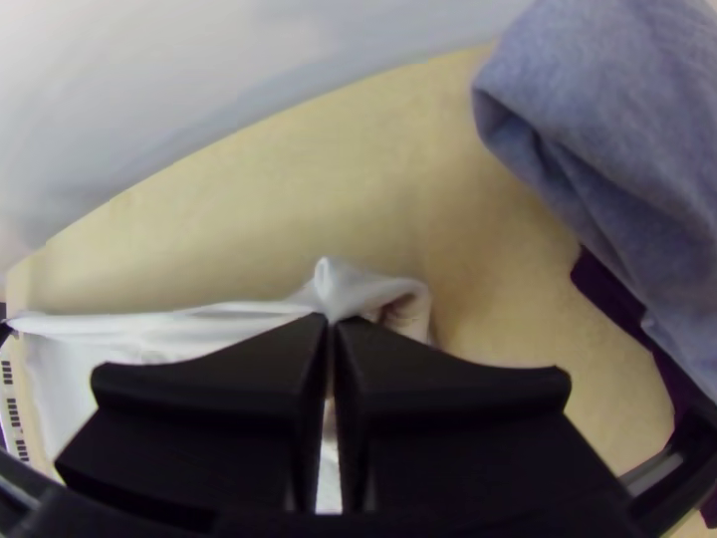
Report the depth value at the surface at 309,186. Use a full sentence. Relative to the camera, the surface at 309,186 sits at a depth of 0.19m.
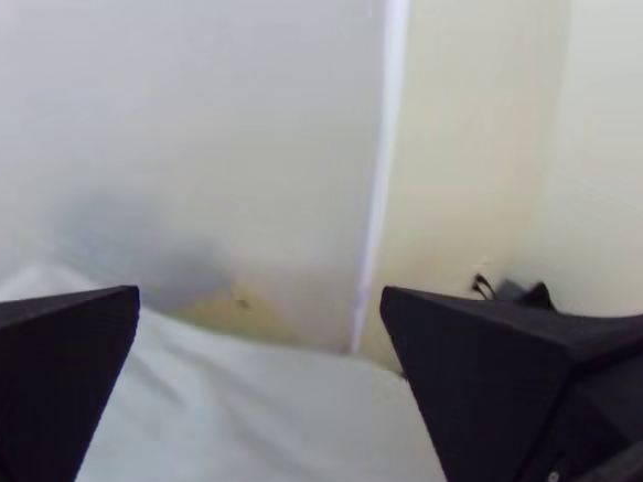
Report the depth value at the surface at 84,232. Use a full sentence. Relative to the camera, the surface at 84,232 sits at a depth of 0.33m.
